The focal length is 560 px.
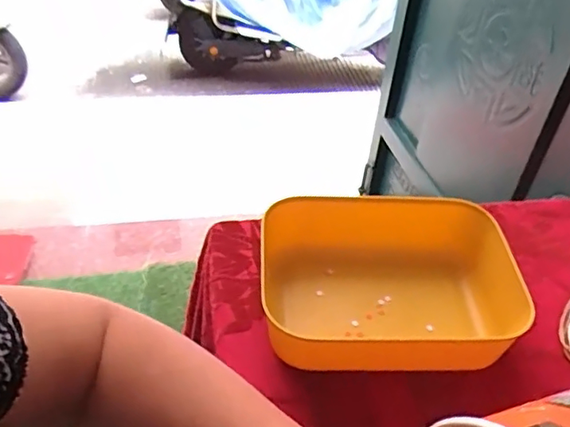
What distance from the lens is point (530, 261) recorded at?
0.51 meters

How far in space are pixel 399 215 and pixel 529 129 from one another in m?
0.53

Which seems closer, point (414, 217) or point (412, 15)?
point (414, 217)

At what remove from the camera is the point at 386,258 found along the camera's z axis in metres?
0.47

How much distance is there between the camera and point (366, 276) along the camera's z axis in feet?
1.54

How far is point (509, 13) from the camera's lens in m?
0.88

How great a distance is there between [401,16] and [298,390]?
1046 mm

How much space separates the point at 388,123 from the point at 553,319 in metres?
0.96

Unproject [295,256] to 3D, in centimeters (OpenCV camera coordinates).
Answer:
(0.9, 3.6, 47.4)

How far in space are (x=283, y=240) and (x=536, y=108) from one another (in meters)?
0.58

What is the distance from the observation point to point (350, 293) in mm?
461

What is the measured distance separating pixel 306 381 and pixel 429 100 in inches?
37.67

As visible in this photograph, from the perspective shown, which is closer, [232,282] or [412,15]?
[232,282]

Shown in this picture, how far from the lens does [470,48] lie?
39.53 inches

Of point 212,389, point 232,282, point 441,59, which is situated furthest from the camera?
point 441,59

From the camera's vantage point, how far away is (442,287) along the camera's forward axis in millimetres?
464

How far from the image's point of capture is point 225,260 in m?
0.48

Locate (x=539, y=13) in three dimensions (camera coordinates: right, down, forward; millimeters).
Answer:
(374, -293, 818)

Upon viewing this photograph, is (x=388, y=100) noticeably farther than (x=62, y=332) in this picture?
Yes

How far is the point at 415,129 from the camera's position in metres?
1.29

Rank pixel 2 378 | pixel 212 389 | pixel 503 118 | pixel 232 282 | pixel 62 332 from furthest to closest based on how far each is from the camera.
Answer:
pixel 503 118 > pixel 232 282 > pixel 62 332 > pixel 212 389 > pixel 2 378

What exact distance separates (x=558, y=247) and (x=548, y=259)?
0.070 feet

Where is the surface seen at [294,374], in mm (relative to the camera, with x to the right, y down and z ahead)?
(7, 118, 411)
